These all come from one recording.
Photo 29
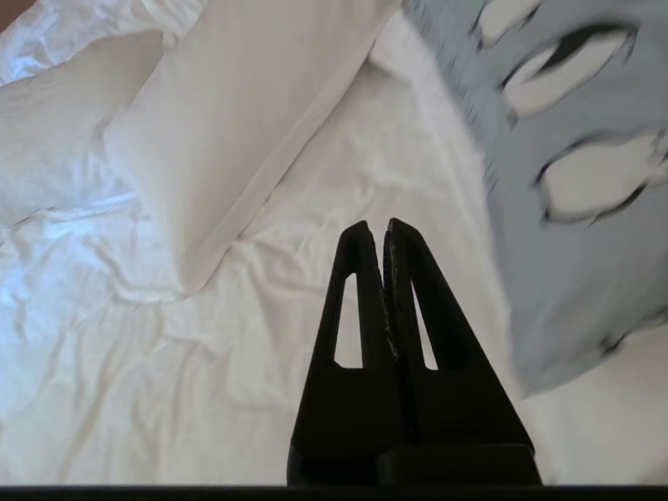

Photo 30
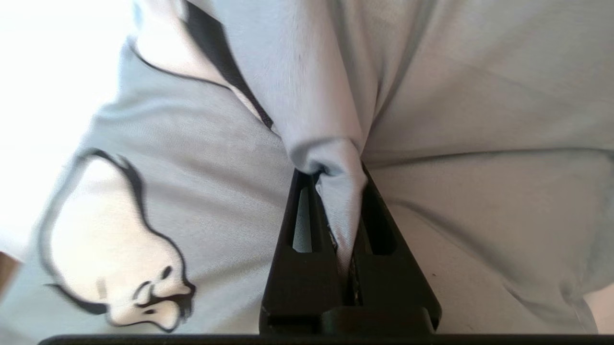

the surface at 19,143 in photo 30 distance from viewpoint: 374 millimeters
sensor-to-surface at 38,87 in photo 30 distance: 359 millimeters
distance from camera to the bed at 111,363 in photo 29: 892 millimeters
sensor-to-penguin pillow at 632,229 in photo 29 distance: 350 millimeters
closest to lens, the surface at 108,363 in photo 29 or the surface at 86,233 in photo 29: the surface at 108,363 in photo 29
